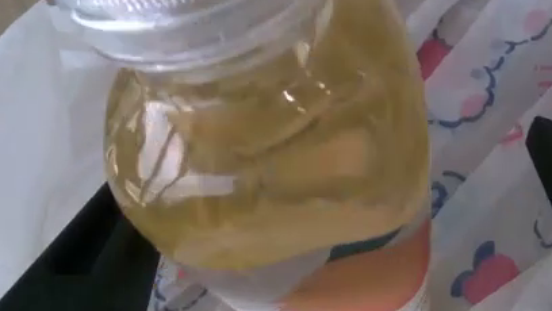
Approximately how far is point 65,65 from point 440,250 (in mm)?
182

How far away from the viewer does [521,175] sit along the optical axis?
19.6 cm

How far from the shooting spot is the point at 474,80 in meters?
0.23

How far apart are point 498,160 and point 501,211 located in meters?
0.03

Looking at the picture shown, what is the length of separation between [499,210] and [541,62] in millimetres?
84

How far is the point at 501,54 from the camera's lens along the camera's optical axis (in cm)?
22.7

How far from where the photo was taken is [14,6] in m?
0.41

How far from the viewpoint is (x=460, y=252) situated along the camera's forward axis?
0.625ft

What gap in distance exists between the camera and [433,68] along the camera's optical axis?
0.782ft

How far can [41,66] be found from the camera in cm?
19.2

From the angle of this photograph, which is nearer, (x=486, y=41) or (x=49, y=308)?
(x=49, y=308)

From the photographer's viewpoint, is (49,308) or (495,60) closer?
(49,308)

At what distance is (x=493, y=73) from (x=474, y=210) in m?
0.08

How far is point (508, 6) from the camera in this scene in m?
0.24

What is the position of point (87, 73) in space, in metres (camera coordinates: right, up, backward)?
(-0.081, 0.036, -0.201)

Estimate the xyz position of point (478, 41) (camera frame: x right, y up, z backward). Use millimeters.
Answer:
(112, 63, -235)

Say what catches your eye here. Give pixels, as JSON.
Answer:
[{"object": "bottle", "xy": [265, 173]}]
